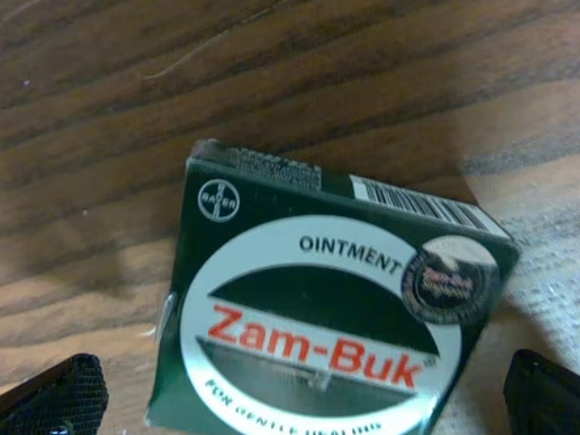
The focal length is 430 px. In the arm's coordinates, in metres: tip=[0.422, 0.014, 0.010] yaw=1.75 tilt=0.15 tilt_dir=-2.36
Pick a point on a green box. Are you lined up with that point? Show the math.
Green box: at (342, 269)
Spot straight below the gripper: (290, 373)
Gap right in the image ≈ 0.010 m
Gap up in the image ≈ 0.029 m
Image right, in the arm's axes = (cos(yaw), sin(yaw)) = (cos(1.75), sin(1.75)) = (-0.178, 0.984)
Image up, in the arm's axes = (-sin(yaw), cos(yaw)) = (-0.984, -0.178)
Move = gap right × image right + gap up × image up = 0.010 × (-0.178, 0.984) + 0.029 × (-0.984, -0.178) = (-0.030, 0.005) m
Target = tip + move = (0.422, 0.014) + (-0.030, 0.005) = (0.392, 0.019) m
Distance to move = √((-0.030)² + 0.005²) = 0.030 m
Lined up (within 0.02 m)? 0.030 ≥ 0.02, so no
